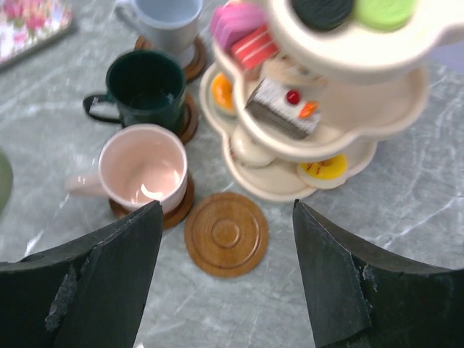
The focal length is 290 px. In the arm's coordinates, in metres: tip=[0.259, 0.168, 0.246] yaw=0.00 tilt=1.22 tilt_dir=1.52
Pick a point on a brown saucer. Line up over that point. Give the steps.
Brown saucer: at (226, 237)
Going straight down, the gripper lands at: (212, 246)
Offset right in the image ≈ 0.018 m
Offset up in the image ≈ 0.012 m
Image right, in the arm's axes = (cos(yaw), sin(yaw)) = (cos(0.00), sin(0.00)) = (1.000, 0.000)
Image up, in the arm's axes = (-sin(yaw), cos(yaw)) = (0.000, 1.000)
Move = offset right · image right + offset up · image up = 0.018 · (1.000, 0.000) + 0.012 · (0.000, 1.000) = (0.018, 0.012) m
Goal = tip + move = (0.259, 0.168) + (0.018, 0.012) = (0.277, 0.180) m
Length of the move = √(0.018² + 0.012²) = 0.022 m
Already lined up (within 0.02 m)? 0.022 ≥ 0.02, so no
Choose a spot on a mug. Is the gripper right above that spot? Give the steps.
Mug: at (142, 162)
Going straight down, the gripper lands at: (212, 246)
Offset right in the image ≈ -0.095 m
Offset up in the image ≈ 0.101 m
Image right, in the arm's axes = (cos(yaw), sin(yaw)) = (cos(0.00), sin(0.00)) = (1.000, 0.000)
Image up, in the arm's axes = (-sin(yaw), cos(yaw)) = (0.000, 1.000)
Move = offset right · image right + offset up · image up = -0.095 · (1.000, 0.000) + 0.101 · (0.000, 1.000) = (-0.095, 0.101) m
Goal = tip + move = (0.259, 0.168) + (-0.095, 0.101) = (0.164, 0.269) m
Length of the move = √((-0.095)² + 0.101²) = 0.139 m
Lined up (within 0.02 m)? 0.139 ≥ 0.02, so no
